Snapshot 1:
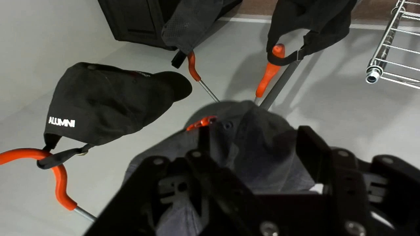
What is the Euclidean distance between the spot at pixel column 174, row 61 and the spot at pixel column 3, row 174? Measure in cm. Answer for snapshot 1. 89.6
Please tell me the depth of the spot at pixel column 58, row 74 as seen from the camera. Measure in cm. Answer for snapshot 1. 139.0
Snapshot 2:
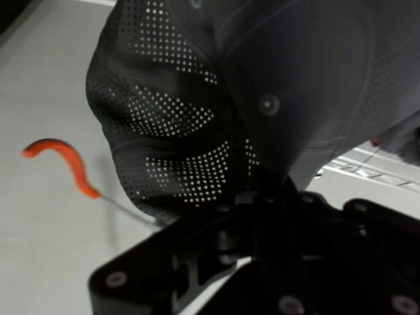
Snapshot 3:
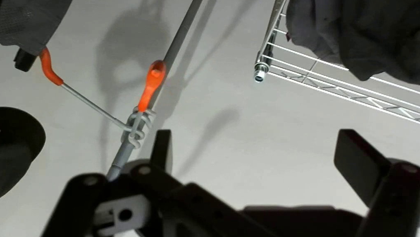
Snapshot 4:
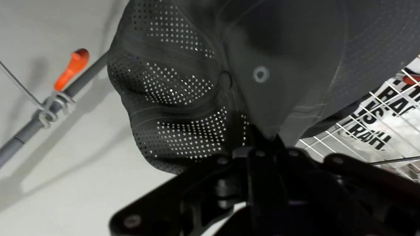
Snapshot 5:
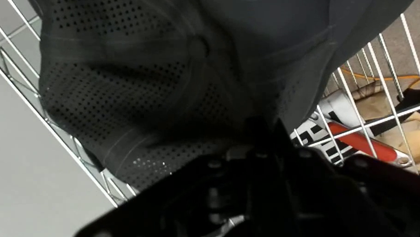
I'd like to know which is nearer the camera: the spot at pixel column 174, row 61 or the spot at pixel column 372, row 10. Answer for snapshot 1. spot at pixel column 174, row 61
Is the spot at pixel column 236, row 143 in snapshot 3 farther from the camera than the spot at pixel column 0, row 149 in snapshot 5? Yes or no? Yes.
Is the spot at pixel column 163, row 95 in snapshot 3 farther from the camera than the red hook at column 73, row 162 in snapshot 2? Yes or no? Yes.
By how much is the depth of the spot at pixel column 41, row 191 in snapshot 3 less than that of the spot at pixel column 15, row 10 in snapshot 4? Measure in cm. 26.6
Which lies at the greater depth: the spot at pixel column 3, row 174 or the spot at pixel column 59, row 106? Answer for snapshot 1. spot at pixel column 3, row 174
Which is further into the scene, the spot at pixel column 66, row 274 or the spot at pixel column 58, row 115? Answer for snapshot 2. spot at pixel column 58, row 115
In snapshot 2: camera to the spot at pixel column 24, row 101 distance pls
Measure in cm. 100.8
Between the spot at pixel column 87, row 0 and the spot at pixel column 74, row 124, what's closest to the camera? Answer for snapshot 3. spot at pixel column 74, row 124
